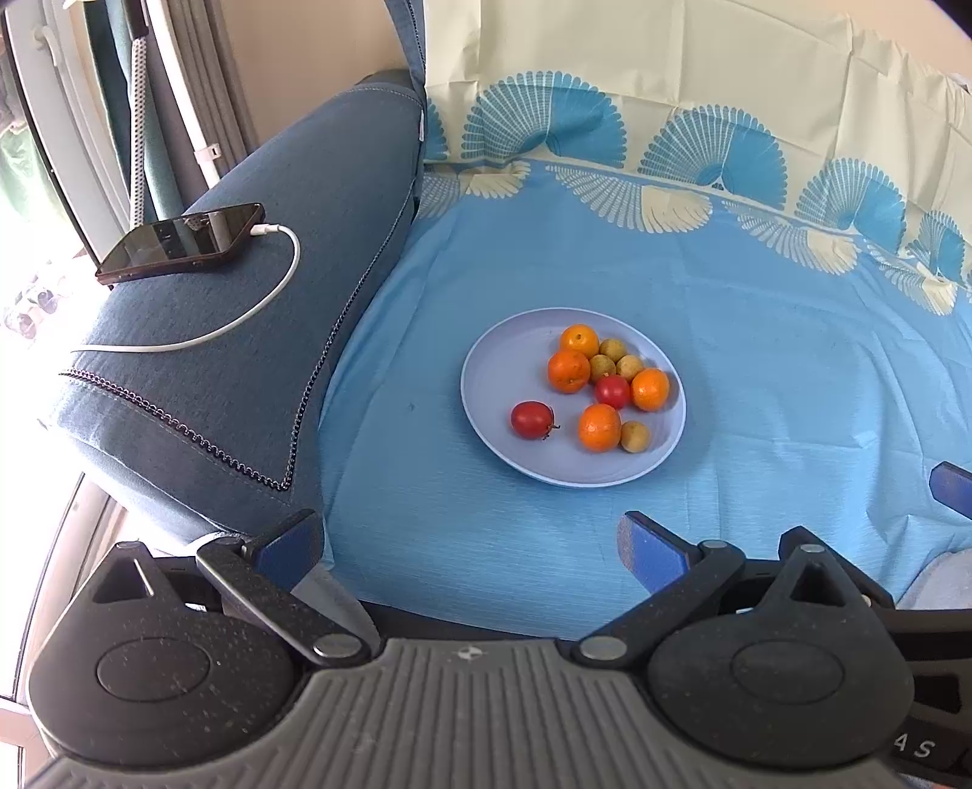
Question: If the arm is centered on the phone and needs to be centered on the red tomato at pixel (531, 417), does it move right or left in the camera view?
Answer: right

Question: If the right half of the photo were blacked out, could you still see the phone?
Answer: yes

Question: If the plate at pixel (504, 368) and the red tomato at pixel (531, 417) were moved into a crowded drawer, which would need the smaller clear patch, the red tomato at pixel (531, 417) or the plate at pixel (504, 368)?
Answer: the red tomato

